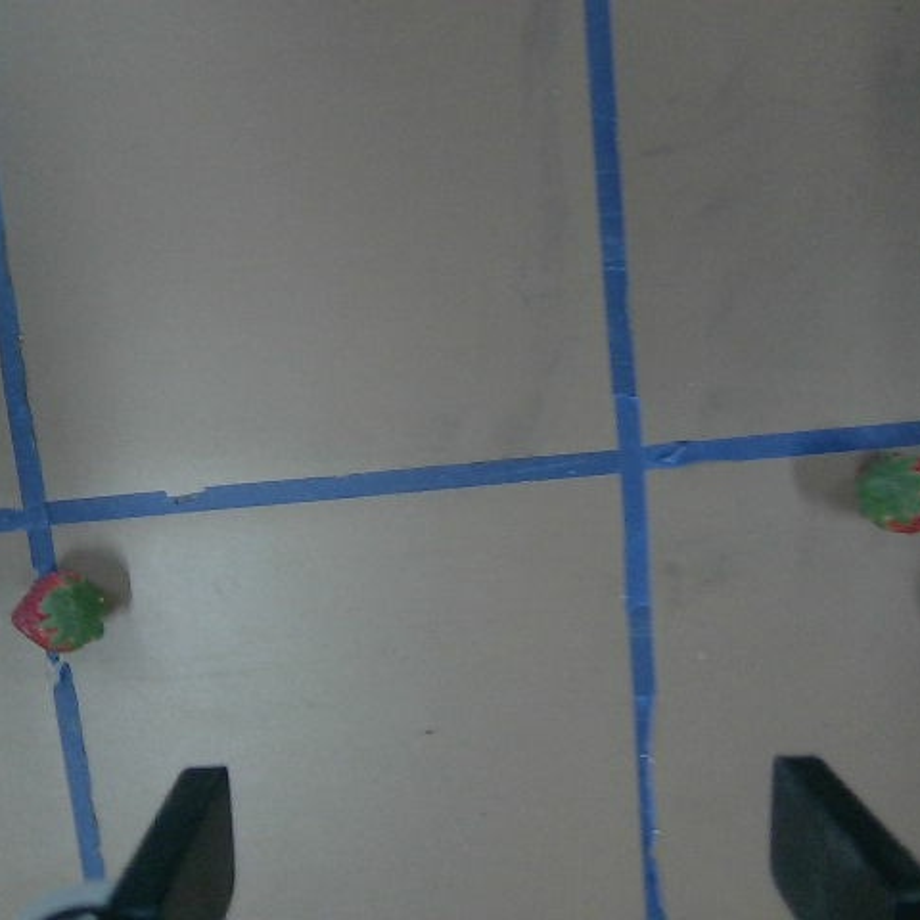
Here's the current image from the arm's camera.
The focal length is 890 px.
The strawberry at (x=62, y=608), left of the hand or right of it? Left.
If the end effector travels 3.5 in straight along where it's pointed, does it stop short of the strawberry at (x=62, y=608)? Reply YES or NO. YES.
